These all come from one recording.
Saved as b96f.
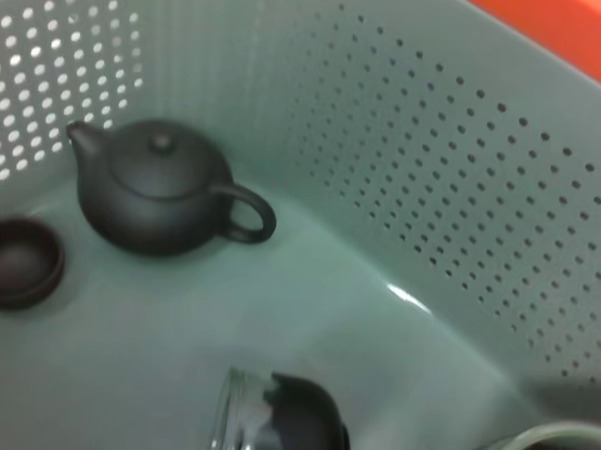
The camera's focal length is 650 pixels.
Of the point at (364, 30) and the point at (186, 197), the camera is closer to the point at (364, 30).
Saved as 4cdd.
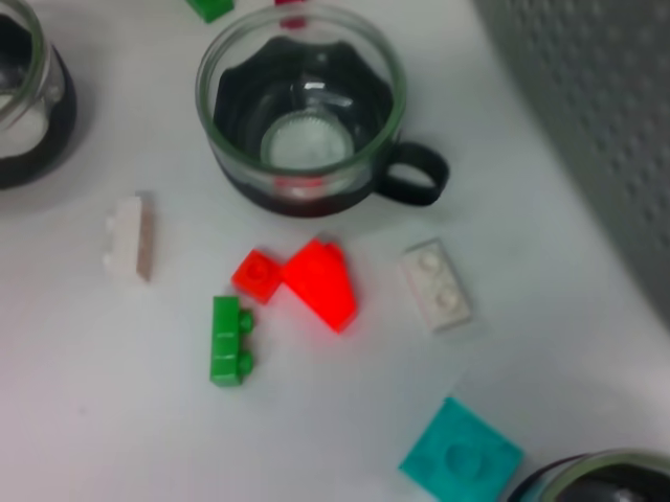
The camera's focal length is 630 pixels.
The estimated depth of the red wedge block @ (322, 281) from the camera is 247 millimetres.
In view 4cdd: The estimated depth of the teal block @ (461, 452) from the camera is 227 millimetres.
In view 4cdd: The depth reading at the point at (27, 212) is 267 millimetres.
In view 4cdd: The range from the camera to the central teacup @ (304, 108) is 283 millimetres.
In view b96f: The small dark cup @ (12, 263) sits 329 millimetres from the camera.
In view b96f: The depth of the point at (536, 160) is 269 millimetres.
